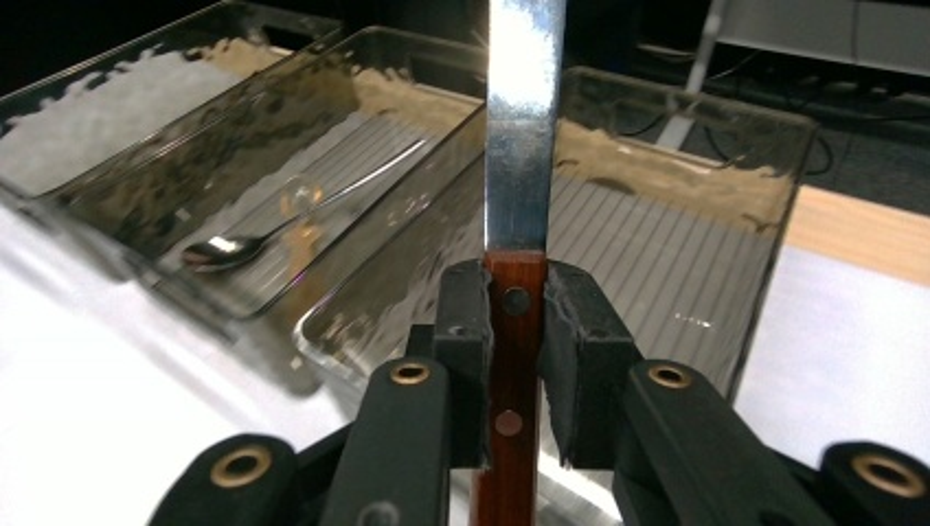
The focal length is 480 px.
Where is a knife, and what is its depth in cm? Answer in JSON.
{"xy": [514, 323], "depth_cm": 9.2}
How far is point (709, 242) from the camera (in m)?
0.31
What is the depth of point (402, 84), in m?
0.41
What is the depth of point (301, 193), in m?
0.37
